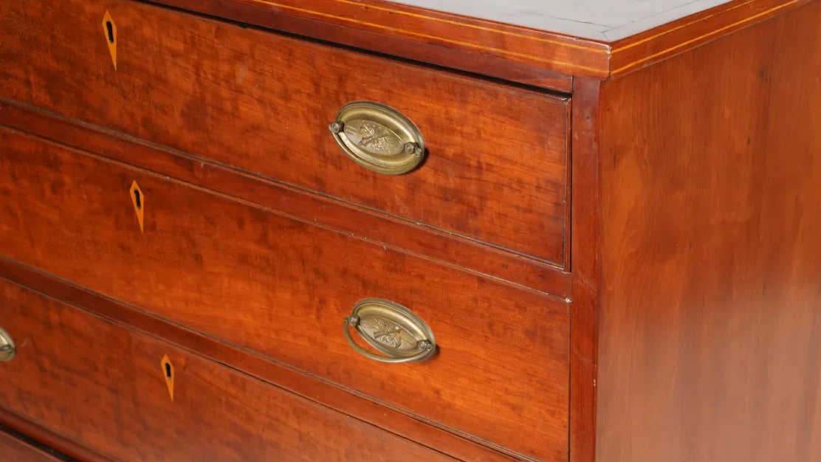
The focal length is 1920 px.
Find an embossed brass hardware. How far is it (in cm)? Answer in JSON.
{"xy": [378, 137], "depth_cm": 153.2}
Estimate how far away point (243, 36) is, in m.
1.575
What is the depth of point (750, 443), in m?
1.785
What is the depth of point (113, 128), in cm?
174.1
